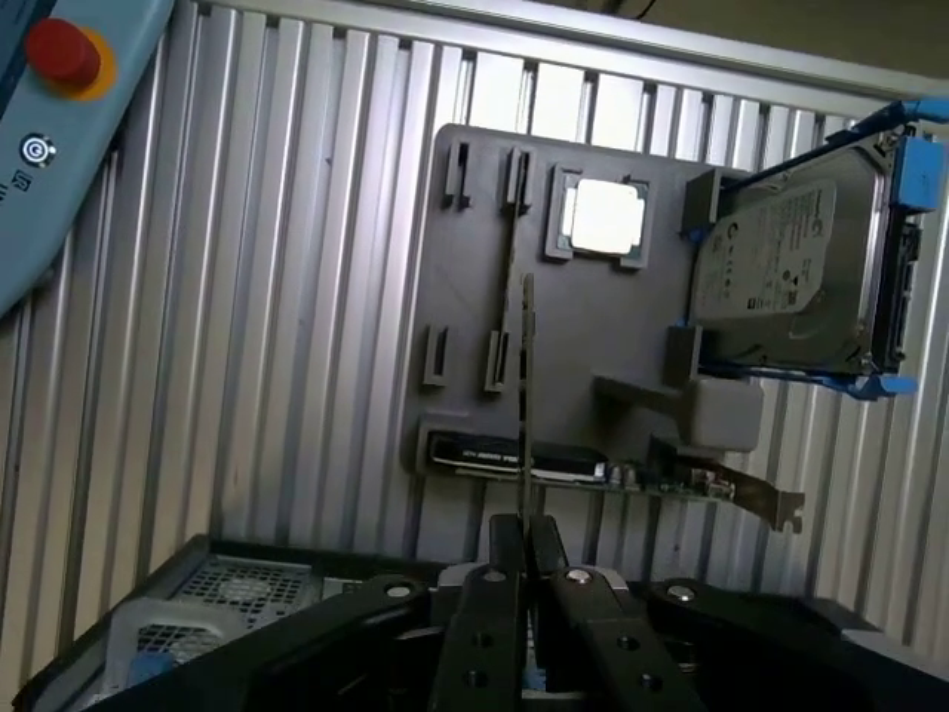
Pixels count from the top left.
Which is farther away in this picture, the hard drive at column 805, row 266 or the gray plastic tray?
The gray plastic tray
